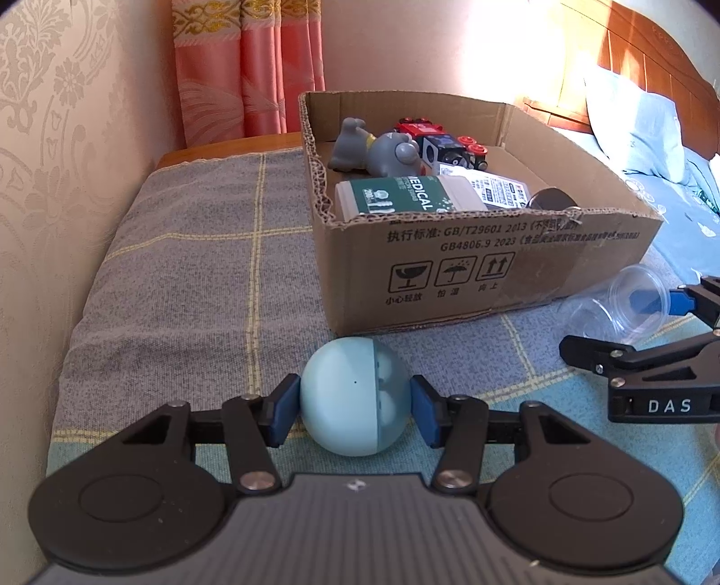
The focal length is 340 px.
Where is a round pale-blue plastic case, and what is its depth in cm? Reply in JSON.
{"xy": [353, 396], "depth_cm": 12.9}
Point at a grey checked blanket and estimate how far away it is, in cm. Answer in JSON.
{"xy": [189, 270], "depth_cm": 20.8}
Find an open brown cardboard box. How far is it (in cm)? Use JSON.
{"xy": [450, 279], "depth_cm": 16.4}
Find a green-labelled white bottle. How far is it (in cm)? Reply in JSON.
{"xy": [401, 198], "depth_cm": 17.8}
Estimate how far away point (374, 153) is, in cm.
23.1
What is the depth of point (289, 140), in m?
0.362
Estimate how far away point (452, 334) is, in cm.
19.0
